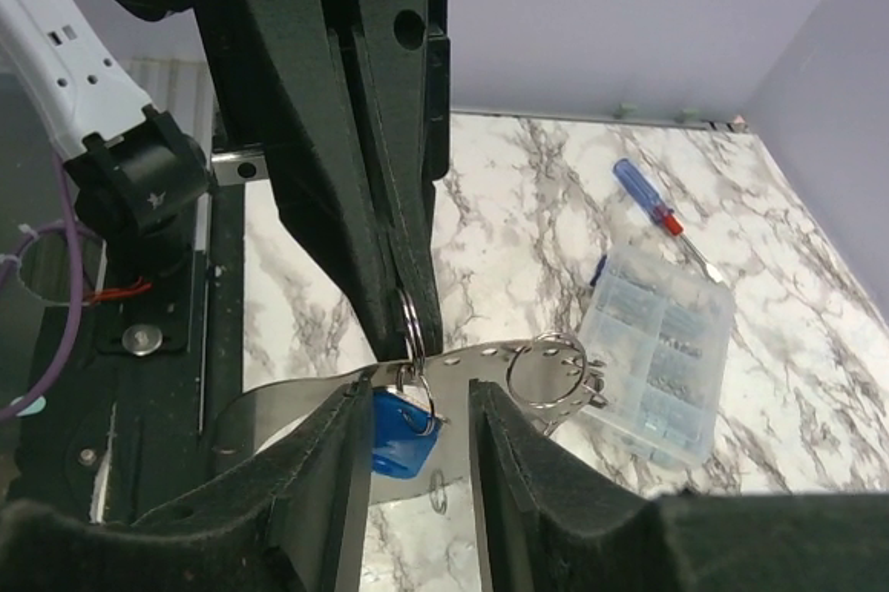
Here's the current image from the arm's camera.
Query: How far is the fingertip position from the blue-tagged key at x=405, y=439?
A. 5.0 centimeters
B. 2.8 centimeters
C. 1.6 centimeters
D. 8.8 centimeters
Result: C.
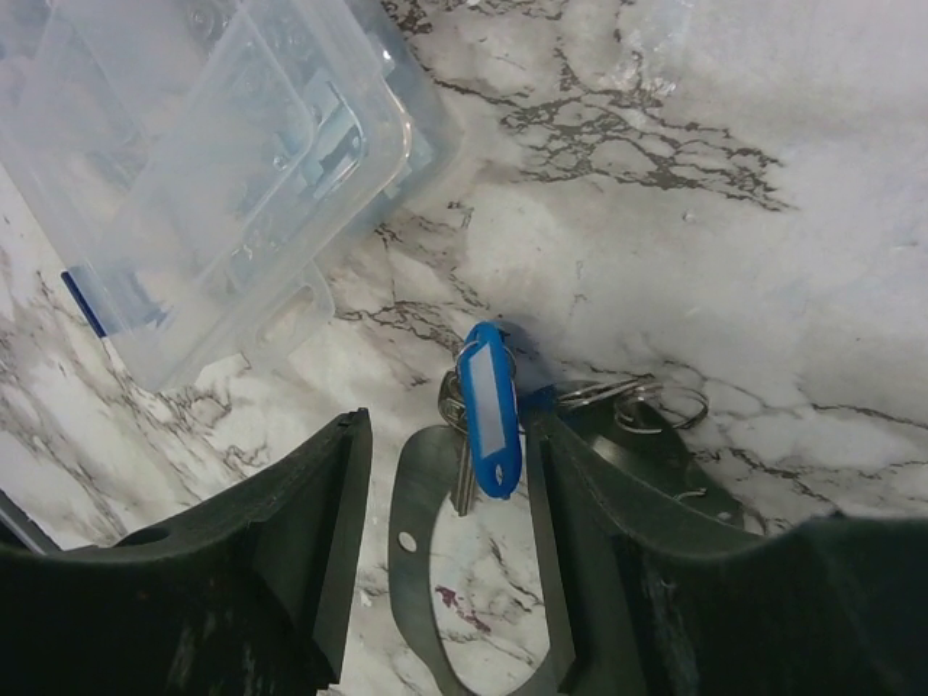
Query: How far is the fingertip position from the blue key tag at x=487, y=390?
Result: 1.5 centimeters
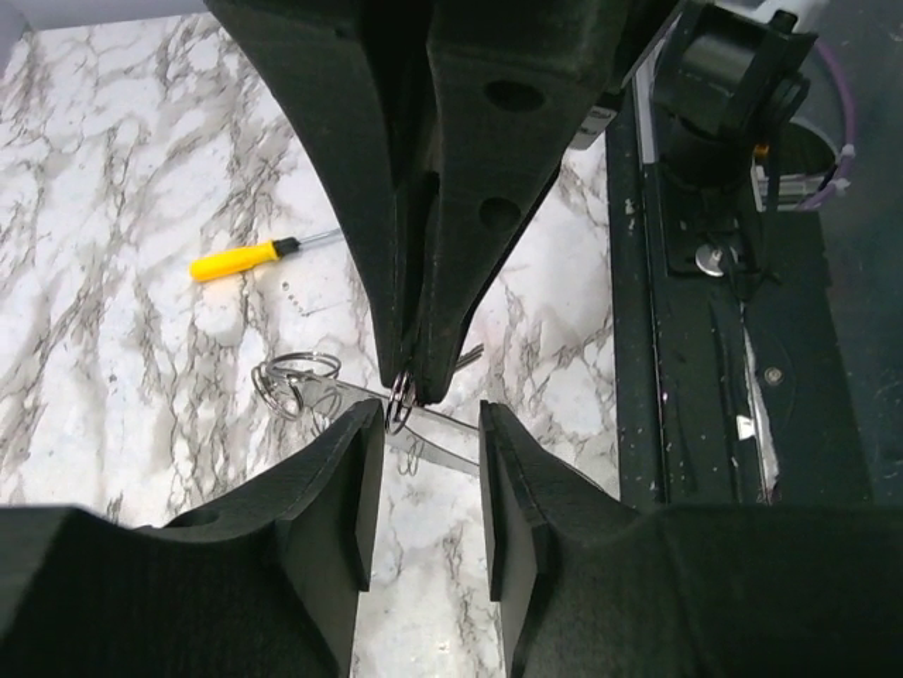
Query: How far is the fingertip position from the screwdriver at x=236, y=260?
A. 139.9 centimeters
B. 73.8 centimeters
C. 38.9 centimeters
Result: C.
